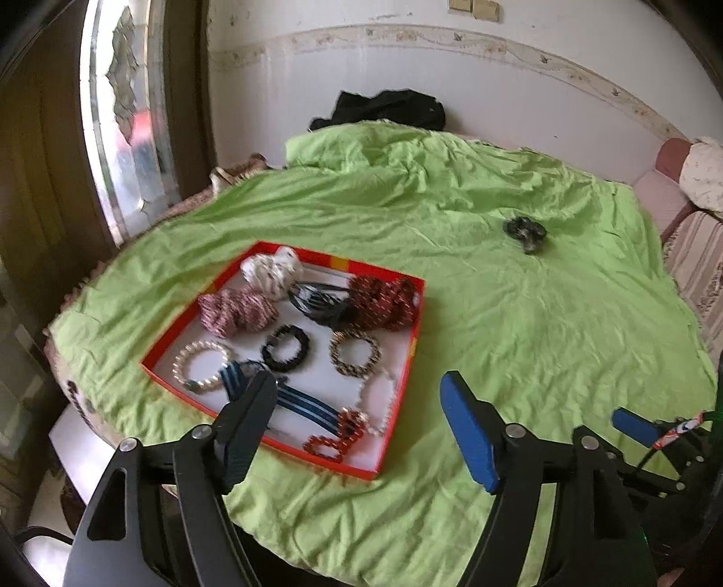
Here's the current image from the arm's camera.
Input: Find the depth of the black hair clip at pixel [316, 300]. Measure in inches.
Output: 12.4 in
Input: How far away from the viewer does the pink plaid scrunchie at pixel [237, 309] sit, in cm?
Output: 29.0 cm
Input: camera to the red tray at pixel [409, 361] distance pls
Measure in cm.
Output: 26.4 cm
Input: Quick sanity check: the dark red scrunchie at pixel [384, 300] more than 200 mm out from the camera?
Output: yes
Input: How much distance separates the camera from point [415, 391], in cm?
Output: 26.8 cm
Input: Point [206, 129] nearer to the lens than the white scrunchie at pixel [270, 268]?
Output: no
